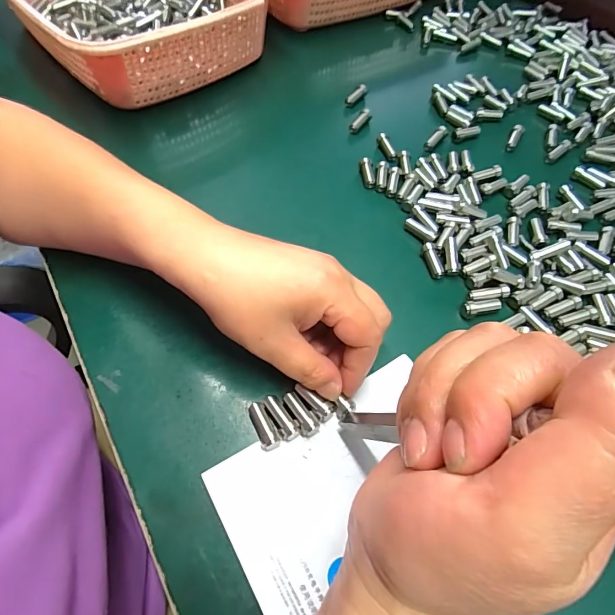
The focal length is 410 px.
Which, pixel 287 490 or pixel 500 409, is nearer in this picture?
pixel 500 409

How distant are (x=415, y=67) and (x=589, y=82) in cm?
17.8

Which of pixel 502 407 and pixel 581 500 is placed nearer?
pixel 581 500

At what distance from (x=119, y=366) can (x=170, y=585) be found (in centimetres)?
12.4

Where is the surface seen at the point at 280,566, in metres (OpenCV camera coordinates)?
(-0.013, 0.127, 0.202)

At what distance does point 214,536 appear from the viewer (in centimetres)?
20.9

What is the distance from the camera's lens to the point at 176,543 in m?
0.209

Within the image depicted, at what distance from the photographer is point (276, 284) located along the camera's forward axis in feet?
0.677

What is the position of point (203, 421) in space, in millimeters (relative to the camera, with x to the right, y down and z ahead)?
(-61, 66, 240)

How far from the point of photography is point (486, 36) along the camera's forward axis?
465 millimetres

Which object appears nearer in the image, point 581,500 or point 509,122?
point 581,500

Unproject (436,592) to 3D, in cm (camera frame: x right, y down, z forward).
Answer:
(3.2, 7.1, 10.3)

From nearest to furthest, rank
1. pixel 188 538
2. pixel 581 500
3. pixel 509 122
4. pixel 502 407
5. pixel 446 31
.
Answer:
pixel 581 500 < pixel 502 407 < pixel 188 538 < pixel 509 122 < pixel 446 31

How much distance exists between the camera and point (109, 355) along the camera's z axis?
26.0 cm

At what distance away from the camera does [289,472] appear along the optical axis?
0.226m

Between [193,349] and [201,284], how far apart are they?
0.220 feet

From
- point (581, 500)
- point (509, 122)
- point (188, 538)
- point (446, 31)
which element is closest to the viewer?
point (581, 500)

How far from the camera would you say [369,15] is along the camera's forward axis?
0.488 metres

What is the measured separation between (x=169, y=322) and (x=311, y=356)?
104 millimetres

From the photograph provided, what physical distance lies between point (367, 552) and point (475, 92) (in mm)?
435

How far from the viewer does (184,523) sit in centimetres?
21.3

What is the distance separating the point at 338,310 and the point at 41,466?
6.35 inches

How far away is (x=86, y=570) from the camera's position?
0.192m
